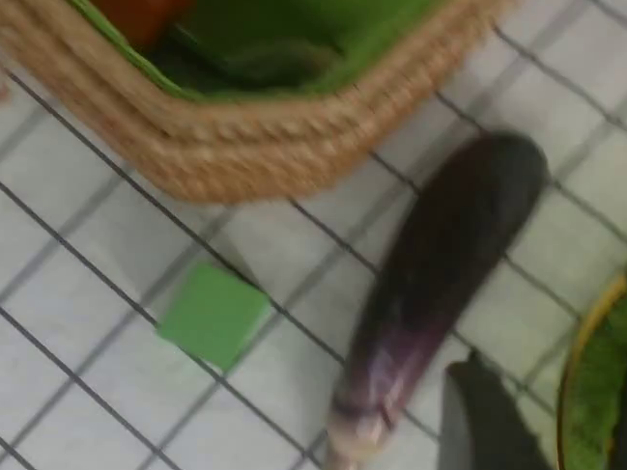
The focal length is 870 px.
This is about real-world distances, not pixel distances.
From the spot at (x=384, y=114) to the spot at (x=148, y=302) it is 152 mm.
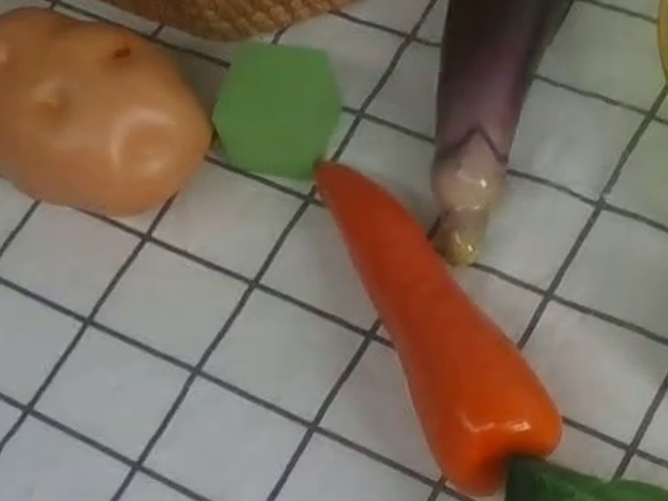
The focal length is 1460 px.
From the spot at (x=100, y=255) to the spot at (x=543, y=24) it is 180 mm.
